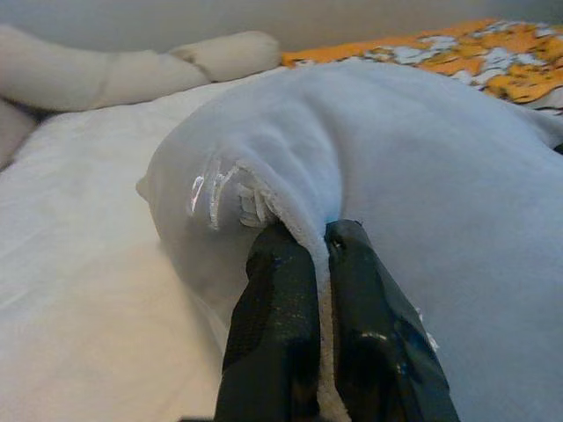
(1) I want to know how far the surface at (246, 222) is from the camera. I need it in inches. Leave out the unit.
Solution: 3.9
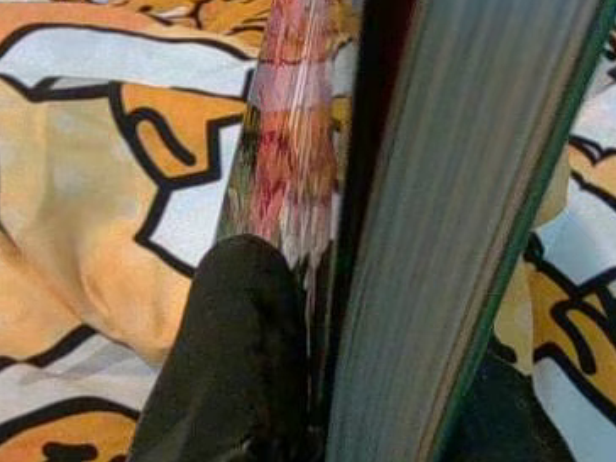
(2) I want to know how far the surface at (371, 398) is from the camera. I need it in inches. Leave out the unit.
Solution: 2.4
